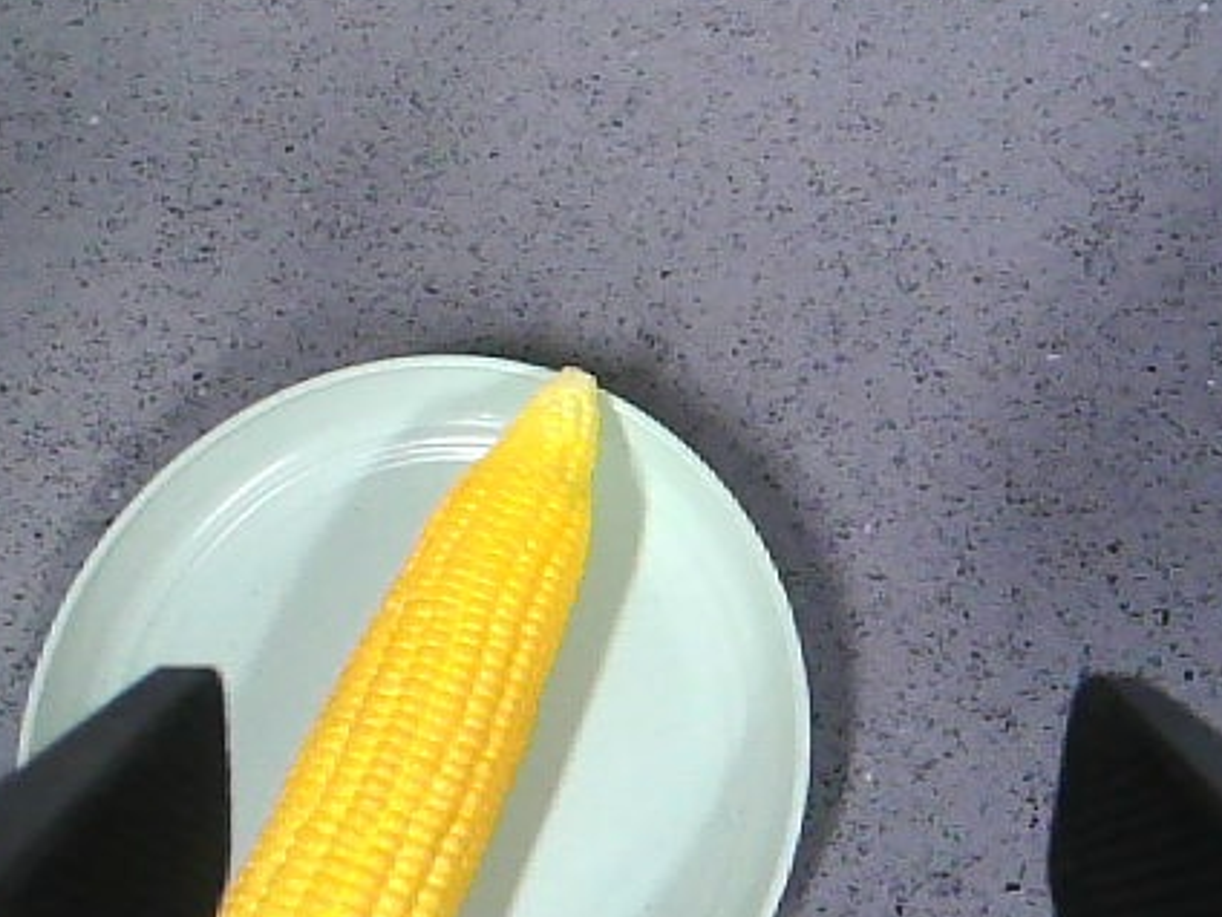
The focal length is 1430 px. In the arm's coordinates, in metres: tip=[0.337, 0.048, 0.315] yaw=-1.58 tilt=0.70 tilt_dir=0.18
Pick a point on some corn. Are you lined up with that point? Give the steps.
Corn: pixel (344, 904)
Where the gripper would land if it went straight down: (779, 856)
Offset right in the picture ≈ -0.093 m
Offset up in the picture ≈ -0.012 m
Picture right, in the arm's axes = (cos(yaw), sin(yaw)) = (cos(-1.58), sin(-1.58)) = (-0.009, -1.000)
Picture up, in the arm's axes = (-sin(yaw), cos(yaw)) = (1.000, -0.009)
Move = offset right × picture right + offset up × picture up = -0.093 × (-0.009, -1.000) + (-0.012) × (1.000, -0.009) = (-0.011, 0.093) m
Goal = tip + move = (0.337, 0.048) + (-0.011, 0.093) = (0.326, 0.141) m
Distance to move = √((-0.011)² + 0.093²) = 0.094 m
Lined up (within 0.02 m)? 0.094 ≥ 0.02, so no
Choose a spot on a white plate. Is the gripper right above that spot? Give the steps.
White plate: pixel (626, 898)
Where the gripper would land if it went straight down: (779, 856)
Offset right in the picture ≈ -0.038 m
Offset up in the picture ≈ -0.009 m
Picture right, in the arm's axes = (cos(yaw), sin(yaw)) = (cos(-1.58), sin(-1.58)) = (-0.009, -1.000)
Picture up, in the arm's axes = (-sin(yaw), cos(yaw)) = (1.000, -0.009)
Move = offset right × picture right + offset up × picture up = -0.038 × (-0.009, -1.000) + (-0.009) × (1.000, -0.009) = (-0.009, 0.038) m
Goal = tip + move = (0.337, 0.048) + (-0.009, 0.038) = (0.328, 0.086) m
Distance to move = √((-0.009)² + 0.038²) = 0.039 m
Lined up (within 0.02 m)? 0.039 ≥ 0.02, so no
